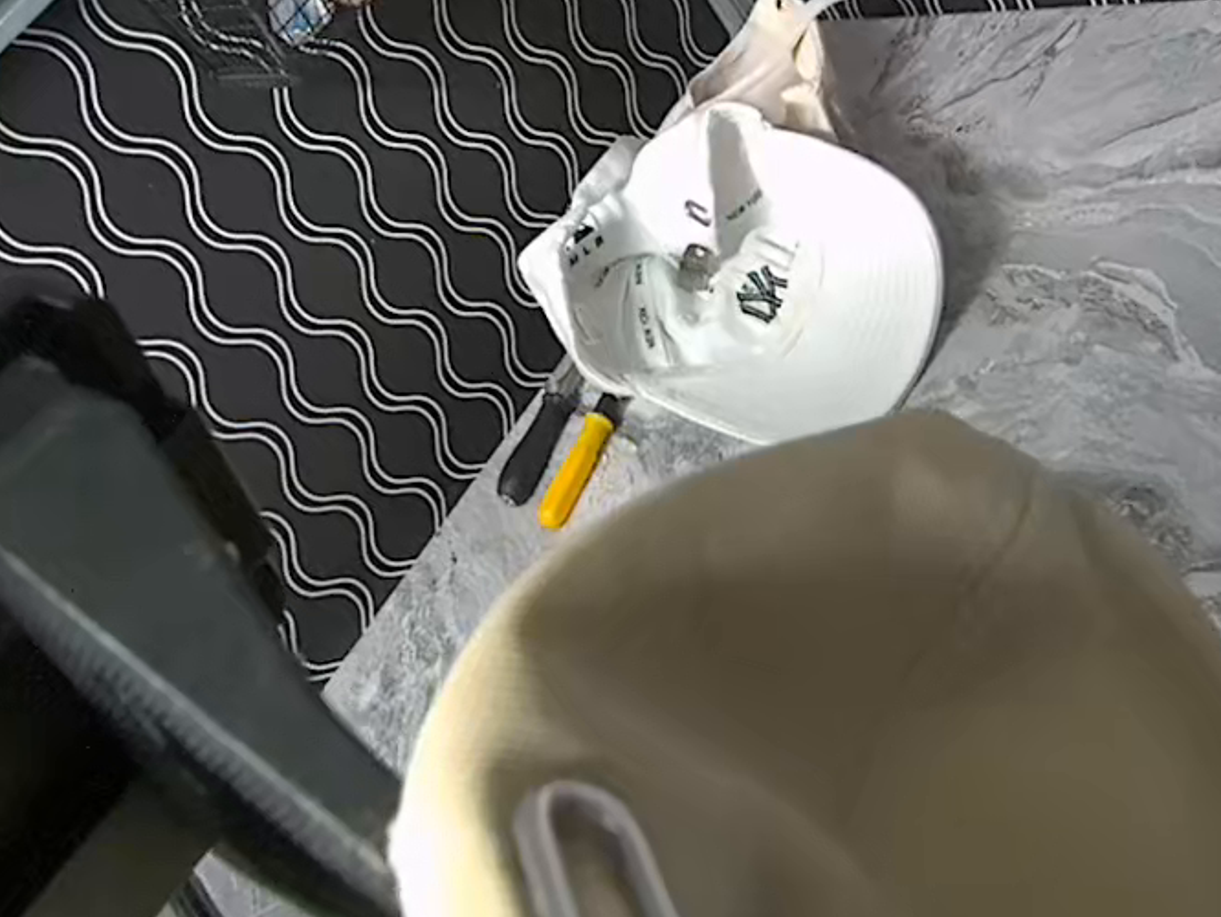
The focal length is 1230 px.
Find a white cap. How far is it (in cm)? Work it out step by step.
Location: (736, 265)
Opposite edges: (574, 203), (922, 357)
Apparent size = sqrt((922 - 574)**2 + (357 - 203)**2) = 381 px
True size ~ 23.8 cm
Distance from the camera = focal length * true size / apparent size = 1230 * 23.8 / 381 = 76.8 cm
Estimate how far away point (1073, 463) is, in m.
0.577
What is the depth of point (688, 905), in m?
0.095
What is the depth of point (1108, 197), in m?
0.677
